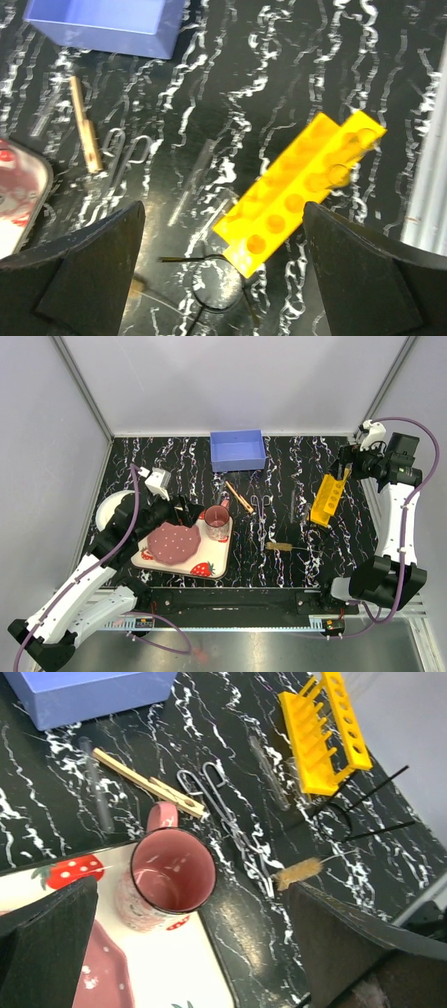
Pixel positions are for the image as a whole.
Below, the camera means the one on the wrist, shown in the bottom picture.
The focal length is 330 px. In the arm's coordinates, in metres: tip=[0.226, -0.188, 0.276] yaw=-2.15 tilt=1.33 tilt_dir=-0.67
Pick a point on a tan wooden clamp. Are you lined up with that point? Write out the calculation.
Tan wooden clamp: pixel (149, 783)
Where the gripper would land if it went straight down: (118, 953)
Gap right in the image ≈ 0.018 m
Gap up in the image ≈ 0.235 m
Image right, in the arm's axes = (cos(yaw), sin(yaw)) = (cos(-2.15), sin(-2.15)) = (-0.547, -0.837)
Image up, in the arm's axes = (-sin(yaw), cos(yaw)) = (0.837, -0.547)
Move = gap right × image right + gap up × image up = 0.018 × (-0.547, -0.837) + 0.235 × (0.837, -0.547) = (0.187, -0.144) m
Target = tip + move = (0.226, -0.188) + (0.187, -0.144) = (0.413, -0.332) m
Length of the move = √(0.187² + (-0.144)²) = 0.236 m
Lined up (within 0.02 m)? 0.236 ≥ 0.02, so no
